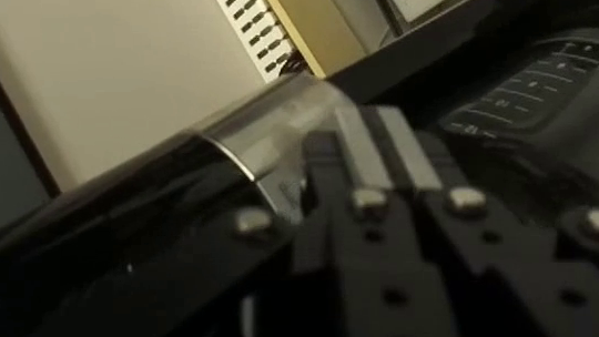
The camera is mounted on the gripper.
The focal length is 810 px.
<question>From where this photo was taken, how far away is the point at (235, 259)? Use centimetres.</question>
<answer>About 11 centimetres</answer>
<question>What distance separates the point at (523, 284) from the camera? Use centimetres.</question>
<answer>About 11 centimetres</answer>
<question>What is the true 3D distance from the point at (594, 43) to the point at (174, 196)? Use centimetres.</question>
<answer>About 21 centimetres</answer>
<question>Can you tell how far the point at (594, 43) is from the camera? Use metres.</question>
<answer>About 0.35 metres</answer>
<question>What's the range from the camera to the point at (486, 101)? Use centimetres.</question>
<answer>About 32 centimetres</answer>
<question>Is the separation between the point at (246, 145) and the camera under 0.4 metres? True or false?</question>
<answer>True</answer>
